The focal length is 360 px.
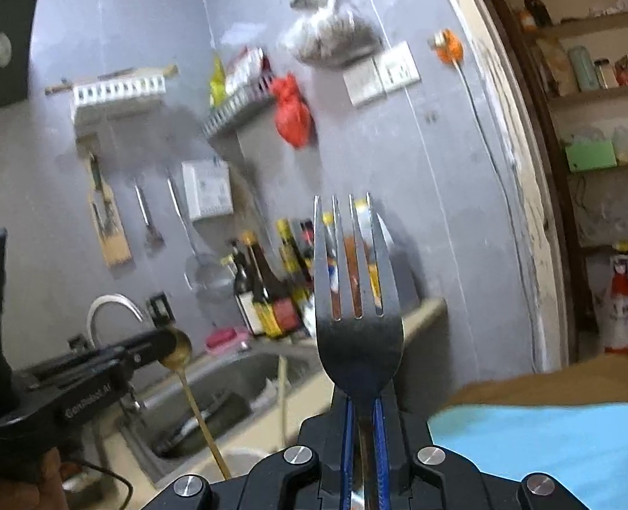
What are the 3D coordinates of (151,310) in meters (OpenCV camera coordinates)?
(-0.409, 0.128, 0.814)

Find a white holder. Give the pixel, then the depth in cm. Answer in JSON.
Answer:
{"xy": [245, 456], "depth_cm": 22.2}

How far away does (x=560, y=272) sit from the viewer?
0.573 m

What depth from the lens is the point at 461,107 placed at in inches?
23.05

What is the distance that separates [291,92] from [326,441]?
850mm

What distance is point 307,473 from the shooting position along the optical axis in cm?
7.1

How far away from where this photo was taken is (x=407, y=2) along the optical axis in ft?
1.882

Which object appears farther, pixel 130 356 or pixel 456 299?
pixel 456 299

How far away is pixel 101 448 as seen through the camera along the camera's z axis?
52.3 centimetres

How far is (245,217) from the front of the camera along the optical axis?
103.2cm

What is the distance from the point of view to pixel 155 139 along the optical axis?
890mm

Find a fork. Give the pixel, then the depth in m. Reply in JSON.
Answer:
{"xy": [358, 325], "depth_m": 0.100}

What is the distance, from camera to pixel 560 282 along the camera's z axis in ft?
1.887

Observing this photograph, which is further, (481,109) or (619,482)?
(481,109)

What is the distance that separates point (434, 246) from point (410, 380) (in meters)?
0.373

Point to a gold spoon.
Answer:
[188,388]

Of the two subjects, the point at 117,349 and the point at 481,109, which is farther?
the point at 481,109

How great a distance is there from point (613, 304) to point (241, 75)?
64.62 inches

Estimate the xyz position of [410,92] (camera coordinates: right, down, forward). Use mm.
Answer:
(183, -333, 643)

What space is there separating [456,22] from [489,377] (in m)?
0.761
